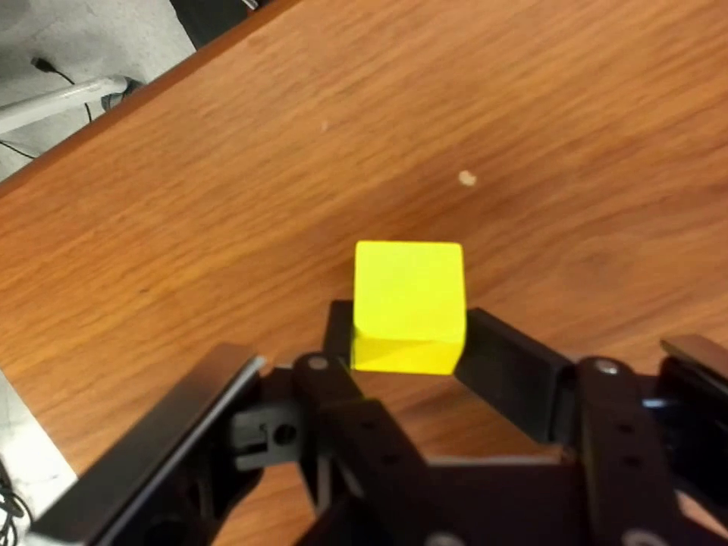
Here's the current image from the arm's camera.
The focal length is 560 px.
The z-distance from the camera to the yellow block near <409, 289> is 0.150 m.
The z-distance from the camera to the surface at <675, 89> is 0.167 m.
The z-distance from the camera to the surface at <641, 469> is 0.087 m.
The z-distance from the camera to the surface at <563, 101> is 0.169 m.
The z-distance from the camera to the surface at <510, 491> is 0.091 m.
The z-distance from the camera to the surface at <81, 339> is 0.200 m.
